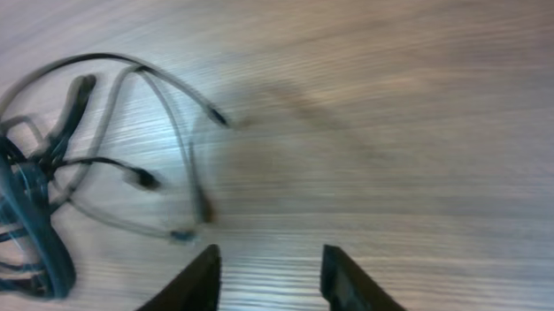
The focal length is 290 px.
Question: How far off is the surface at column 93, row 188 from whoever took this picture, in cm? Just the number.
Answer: 31.1

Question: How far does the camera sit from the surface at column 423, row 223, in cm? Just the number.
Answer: 20.0

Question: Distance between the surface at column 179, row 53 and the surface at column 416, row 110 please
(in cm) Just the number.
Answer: 21.3

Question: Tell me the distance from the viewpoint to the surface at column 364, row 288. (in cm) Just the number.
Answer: 6.5

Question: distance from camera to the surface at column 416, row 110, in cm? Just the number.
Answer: 20.1

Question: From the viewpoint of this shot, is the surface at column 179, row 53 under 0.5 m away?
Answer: Yes.

